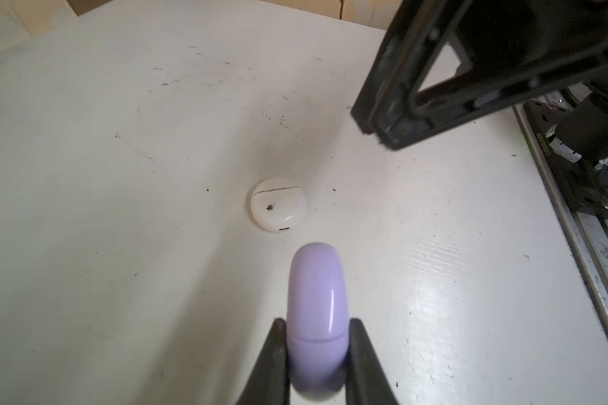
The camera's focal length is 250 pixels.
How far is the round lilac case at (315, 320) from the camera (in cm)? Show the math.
True size ≈ 2.0 cm
Edge pixels: (286, 320), (348, 320)
Size in pixels = 348 - 286 = 62 px
Depth = focal length * true size / size in pixels = 250 * 2.0 / 62 = 8.1 cm
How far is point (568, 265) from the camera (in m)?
0.237
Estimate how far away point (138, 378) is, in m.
0.154
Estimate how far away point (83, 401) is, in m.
0.145
